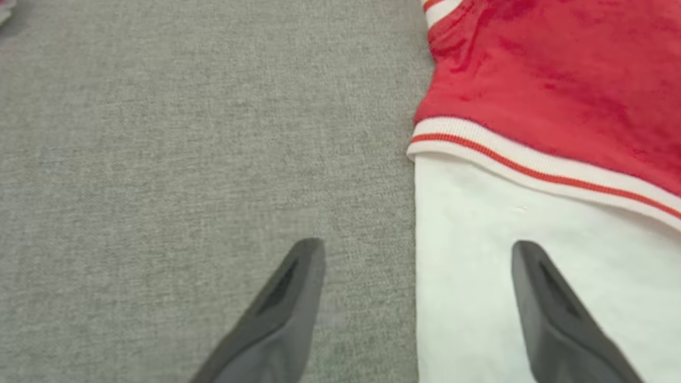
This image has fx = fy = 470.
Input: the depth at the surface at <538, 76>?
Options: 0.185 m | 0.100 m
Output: 0.185 m
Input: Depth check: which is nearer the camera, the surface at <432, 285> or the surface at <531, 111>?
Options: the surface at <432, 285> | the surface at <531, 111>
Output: the surface at <432, 285>
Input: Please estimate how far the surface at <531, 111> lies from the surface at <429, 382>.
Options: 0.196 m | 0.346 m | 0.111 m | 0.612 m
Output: 0.111 m
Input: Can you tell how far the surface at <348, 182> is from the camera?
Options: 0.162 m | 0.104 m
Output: 0.162 m
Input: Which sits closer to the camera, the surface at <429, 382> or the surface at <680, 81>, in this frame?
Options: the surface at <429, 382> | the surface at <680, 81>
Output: the surface at <429, 382>
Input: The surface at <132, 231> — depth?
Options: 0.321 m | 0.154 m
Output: 0.154 m
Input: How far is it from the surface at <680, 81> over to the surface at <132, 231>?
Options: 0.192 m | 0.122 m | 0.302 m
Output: 0.192 m
